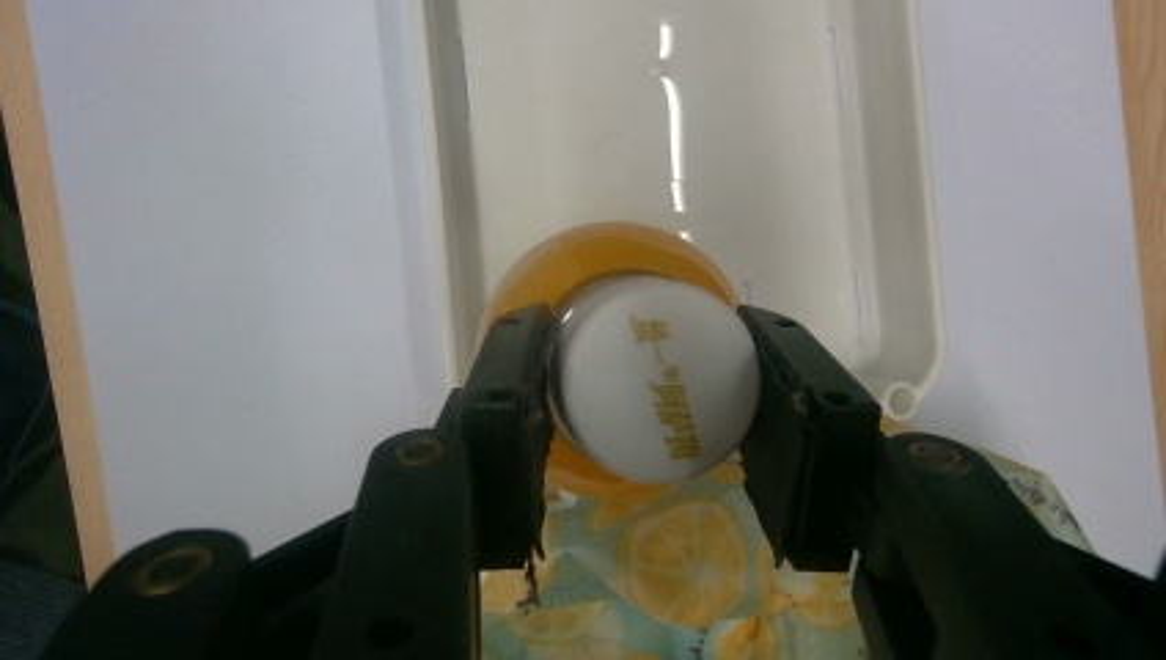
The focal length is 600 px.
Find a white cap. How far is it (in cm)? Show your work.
Location: (658, 372)
Edges: (554, 379), (757, 379)
Apparent span = 757 - 554 = 203 px
Physical span ~ 3.2 cm
Depth = focal length * physical span / apparent span = 600 * 3.2 / 203 = 9.5 cm
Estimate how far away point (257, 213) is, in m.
0.245
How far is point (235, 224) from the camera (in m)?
0.244
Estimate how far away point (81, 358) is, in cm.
23.7
